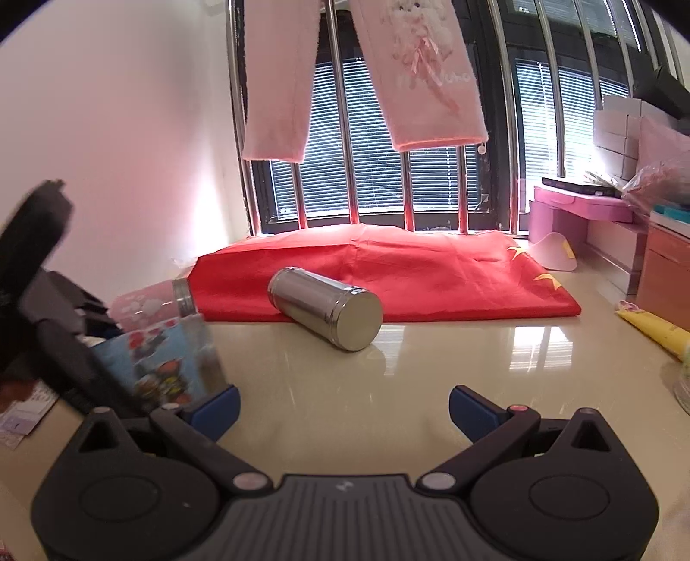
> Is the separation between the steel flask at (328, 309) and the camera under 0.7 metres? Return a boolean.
True
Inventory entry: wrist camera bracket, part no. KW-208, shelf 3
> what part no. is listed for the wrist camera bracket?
The wrist camera bracket is listed as part no. KW-208.
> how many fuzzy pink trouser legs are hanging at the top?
two
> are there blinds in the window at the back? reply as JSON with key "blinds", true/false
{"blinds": true}
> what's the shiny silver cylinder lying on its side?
a metal flask or canister
